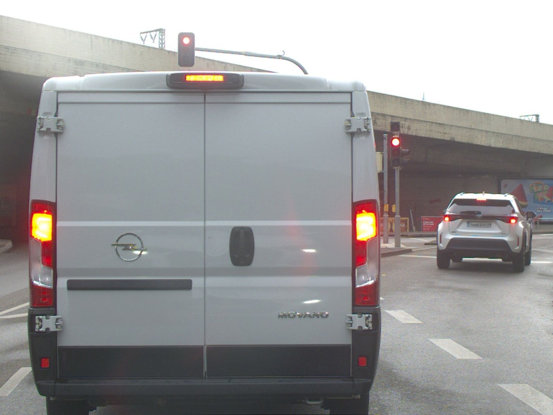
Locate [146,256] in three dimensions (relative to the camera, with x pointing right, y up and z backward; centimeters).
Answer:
(-73, -27, -662)

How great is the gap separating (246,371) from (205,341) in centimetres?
29

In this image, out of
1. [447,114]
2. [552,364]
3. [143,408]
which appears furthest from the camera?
[447,114]

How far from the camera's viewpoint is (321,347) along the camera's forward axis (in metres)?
6.73

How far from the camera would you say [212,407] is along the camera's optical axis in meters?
6.81

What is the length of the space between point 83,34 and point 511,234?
2121 cm

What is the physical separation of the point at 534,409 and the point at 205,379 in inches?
120

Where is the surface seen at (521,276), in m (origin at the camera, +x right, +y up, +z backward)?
(4.60, -1.29, -22.22)

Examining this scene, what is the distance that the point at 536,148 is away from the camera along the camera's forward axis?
6667 centimetres

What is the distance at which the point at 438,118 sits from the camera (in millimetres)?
58239

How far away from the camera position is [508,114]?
64.0 metres

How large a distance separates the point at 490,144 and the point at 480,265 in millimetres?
42336

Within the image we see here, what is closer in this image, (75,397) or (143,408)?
(75,397)

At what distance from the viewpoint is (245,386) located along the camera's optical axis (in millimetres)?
6671

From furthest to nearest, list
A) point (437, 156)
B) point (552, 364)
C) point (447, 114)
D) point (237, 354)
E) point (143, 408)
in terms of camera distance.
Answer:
point (437, 156), point (447, 114), point (552, 364), point (143, 408), point (237, 354)

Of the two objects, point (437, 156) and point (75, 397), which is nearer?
point (75, 397)

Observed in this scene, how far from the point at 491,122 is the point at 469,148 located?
140 inches

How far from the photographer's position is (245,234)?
6.69 meters

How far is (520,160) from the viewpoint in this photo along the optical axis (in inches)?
2782

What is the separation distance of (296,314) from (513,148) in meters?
62.2

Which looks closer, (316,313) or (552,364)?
(316,313)

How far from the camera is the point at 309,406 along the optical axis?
22.9ft

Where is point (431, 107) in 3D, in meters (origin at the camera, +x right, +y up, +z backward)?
(7.57, 4.85, -57.79)
